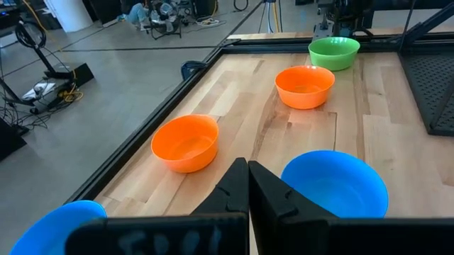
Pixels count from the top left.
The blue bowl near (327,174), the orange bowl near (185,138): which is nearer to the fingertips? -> The blue bowl
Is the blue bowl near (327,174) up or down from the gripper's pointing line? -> Down
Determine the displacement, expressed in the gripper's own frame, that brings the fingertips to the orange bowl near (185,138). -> 9.7 cm to the left, 11.5 cm down and 32.2 cm forward
